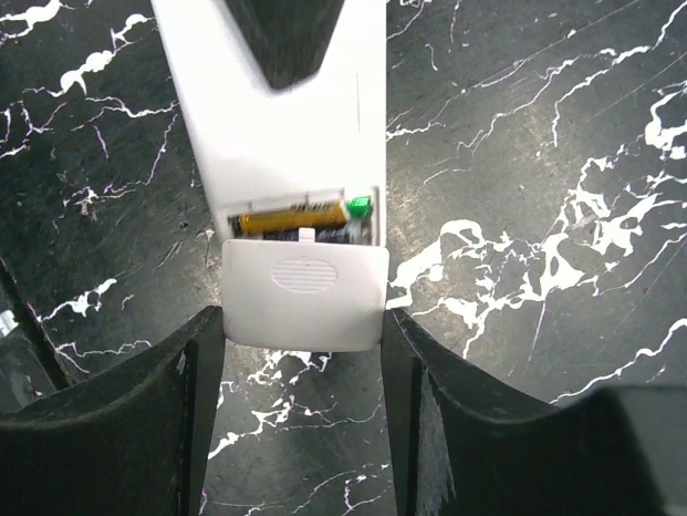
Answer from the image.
**Question:** How do the white ribbed battery cover at (304, 292) and the surface at (247, 24) compare, which is closer to the camera?
**Answer:** surface at (247, 24)

**Question:** How far away does the remote at (269, 123) sit from the point where this was shot, in inches? Number only.
**Answer:** 4.9

**Question:** Which is nearer to us in this shot, the surface at (252, 194) or the surface at (580, 282)?
**Answer:** surface at (252, 194)

**Question:** Of the surface at (437, 14) and the surface at (134, 369), which is a longer way from the camera?
**Answer:** surface at (437, 14)

**Question:** Determine whether the surface at (246, 323) or the surface at (282, 71) is closer to the camera.
**Answer:** surface at (282, 71)

**Question:** Work out how far the remote at (269, 123) is from the white ribbed battery cover at (304, 292). [inches] Number only.
**Answer:** 1.9

**Question:** Straight-line distance, the surface at (437, 14) to the surface at (246, 323), in inches? Number only.
**Answer:** 7.0

